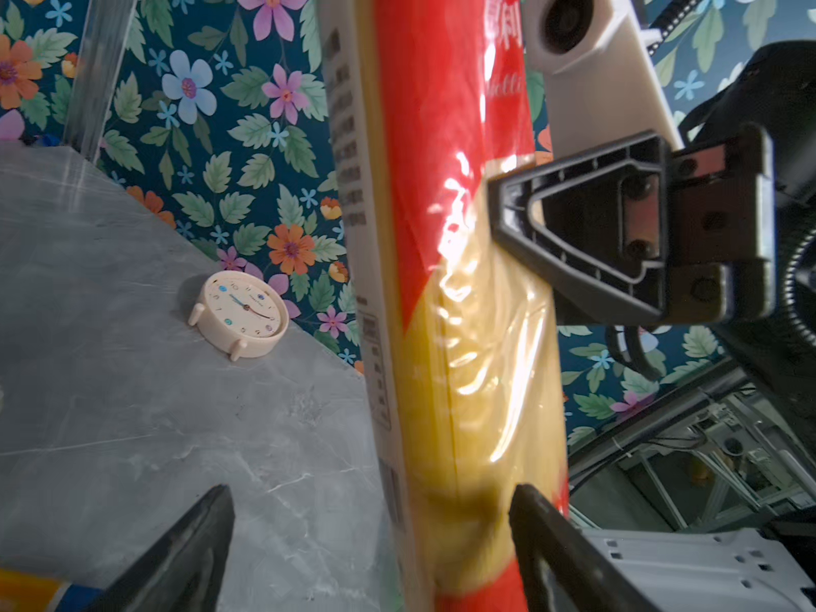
hey, quick one: if someone slid the cream alarm clock over to the pack, would it be getting closer to the camera or farther from it? Format: JSON -> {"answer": "closer"}
left or right: gripper position relative to the cream alarm clock in the image? Format: JSON -> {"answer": "right"}
Would a person carrying the pack over to the cream alarm clock have to move it toward the right or the left side of the photo? Format: JSON -> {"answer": "left"}
Should the gripper be moved down or up in the picture so that it moves toward the pack? Format: JSON -> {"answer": "up"}
